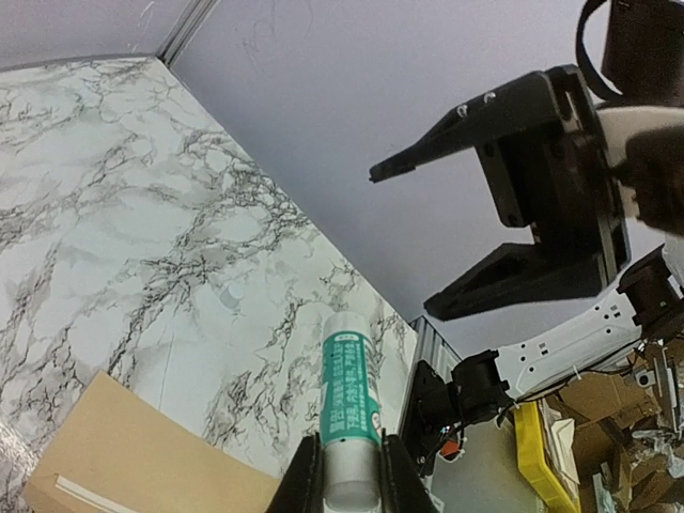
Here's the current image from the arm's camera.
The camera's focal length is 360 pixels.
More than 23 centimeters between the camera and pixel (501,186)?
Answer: Nope.
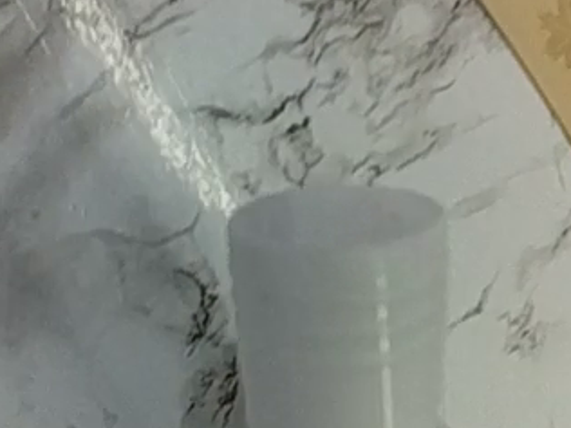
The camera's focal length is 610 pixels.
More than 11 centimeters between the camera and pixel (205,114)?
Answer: Yep.
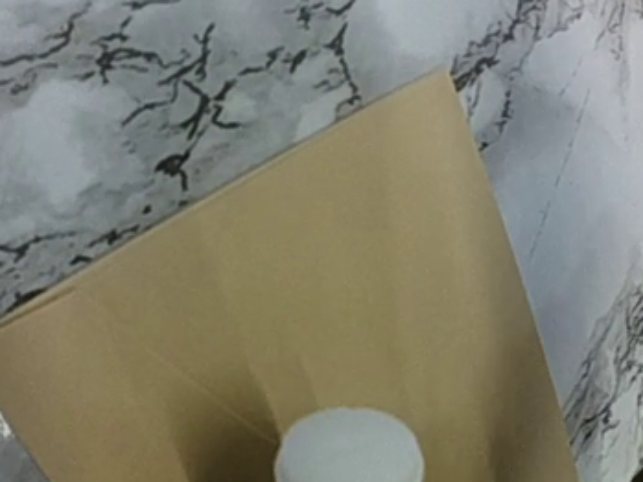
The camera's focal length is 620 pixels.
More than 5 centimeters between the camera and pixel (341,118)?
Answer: Yep.
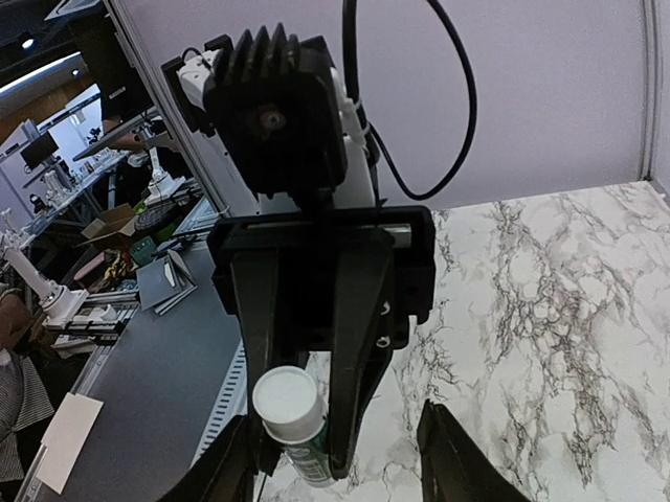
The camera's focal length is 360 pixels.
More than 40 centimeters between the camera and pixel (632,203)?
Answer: Yep.
